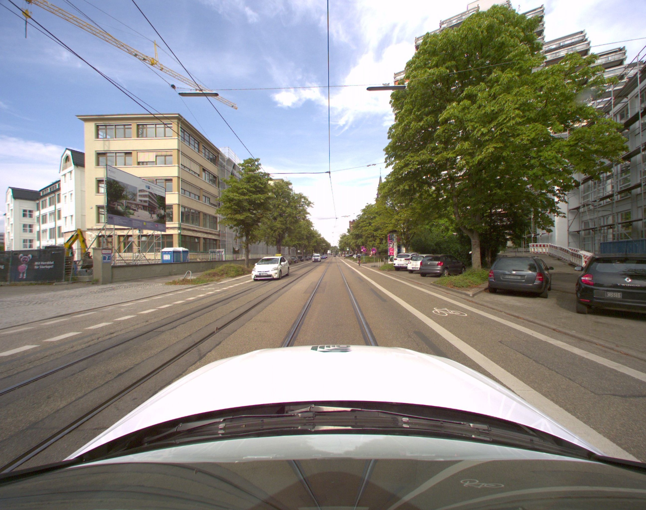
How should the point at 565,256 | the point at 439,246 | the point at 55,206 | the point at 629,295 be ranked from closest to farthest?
the point at 629,295
the point at 565,256
the point at 439,246
the point at 55,206

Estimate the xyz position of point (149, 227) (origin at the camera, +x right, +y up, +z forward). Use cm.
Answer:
(-1290, 186, 1753)

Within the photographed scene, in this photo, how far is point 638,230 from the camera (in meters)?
15.2

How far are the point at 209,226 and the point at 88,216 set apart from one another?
614 inches

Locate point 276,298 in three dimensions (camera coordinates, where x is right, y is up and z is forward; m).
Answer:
(-1.78, -1.55, 8.41)

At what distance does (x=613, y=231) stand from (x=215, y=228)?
5013 cm

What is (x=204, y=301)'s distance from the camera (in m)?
8.17

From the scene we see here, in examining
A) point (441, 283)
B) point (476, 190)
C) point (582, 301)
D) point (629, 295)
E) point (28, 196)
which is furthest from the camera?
point (28, 196)

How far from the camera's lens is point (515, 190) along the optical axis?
1453cm

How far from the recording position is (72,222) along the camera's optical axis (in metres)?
42.7

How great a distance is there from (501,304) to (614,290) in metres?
2.24

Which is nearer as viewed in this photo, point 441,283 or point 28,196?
point 441,283

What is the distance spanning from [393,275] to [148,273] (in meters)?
17.4

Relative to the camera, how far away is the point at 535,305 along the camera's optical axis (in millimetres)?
7055

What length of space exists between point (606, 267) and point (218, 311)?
1052 cm

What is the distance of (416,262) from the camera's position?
1826cm

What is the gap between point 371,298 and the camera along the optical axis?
826cm

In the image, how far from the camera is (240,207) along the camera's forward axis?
22131mm

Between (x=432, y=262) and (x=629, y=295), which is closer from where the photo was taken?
(x=629, y=295)

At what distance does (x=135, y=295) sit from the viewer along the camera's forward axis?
34.2ft

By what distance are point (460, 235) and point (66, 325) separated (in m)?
22.7

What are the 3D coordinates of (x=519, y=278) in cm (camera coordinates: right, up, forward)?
(653, -82, 823)

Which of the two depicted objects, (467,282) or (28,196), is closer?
(467,282)
